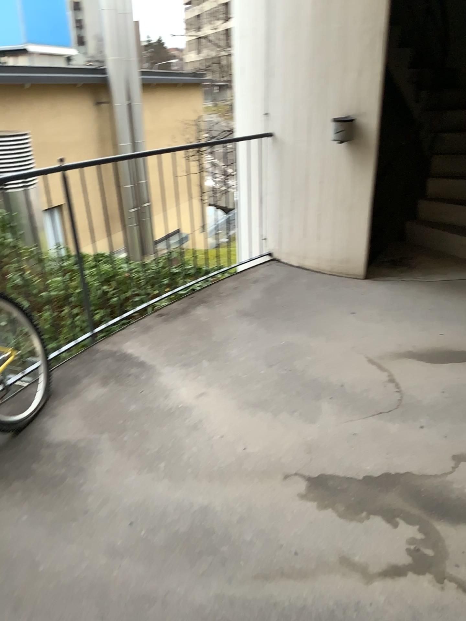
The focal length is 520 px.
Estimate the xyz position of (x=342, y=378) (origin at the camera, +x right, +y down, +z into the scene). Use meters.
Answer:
(0.57, 0.38, 2.64)

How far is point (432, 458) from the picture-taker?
2043 millimetres

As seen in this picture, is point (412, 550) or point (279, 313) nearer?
point (412, 550)

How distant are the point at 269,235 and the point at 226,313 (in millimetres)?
1154

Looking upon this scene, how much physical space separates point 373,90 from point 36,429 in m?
2.92

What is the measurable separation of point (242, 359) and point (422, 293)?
1604 mm

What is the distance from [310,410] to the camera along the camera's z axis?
7.81 ft

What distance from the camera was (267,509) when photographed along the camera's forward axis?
182cm

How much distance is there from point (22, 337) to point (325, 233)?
234 centimetres

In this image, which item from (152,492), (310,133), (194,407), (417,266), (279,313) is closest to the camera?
(152,492)

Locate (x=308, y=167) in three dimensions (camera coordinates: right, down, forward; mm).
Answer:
(570, -1019, 3850)

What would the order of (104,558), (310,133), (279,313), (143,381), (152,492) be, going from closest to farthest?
1. (104,558)
2. (152,492)
3. (143,381)
4. (279,313)
5. (310,133)

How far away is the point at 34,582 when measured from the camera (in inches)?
61.7

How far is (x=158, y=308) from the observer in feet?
11.4

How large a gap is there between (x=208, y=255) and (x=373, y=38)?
1830 mm

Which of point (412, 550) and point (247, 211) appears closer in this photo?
point (412, 550)

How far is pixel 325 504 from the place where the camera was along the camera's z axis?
183 cm

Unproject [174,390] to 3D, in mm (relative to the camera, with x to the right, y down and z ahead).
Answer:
(-283, 430, 2549)

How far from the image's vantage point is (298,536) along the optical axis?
1707 millimetres

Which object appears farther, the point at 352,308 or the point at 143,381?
the point at 352,308

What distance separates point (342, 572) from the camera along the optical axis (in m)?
1.58

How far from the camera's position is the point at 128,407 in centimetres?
242

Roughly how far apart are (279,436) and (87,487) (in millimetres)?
799
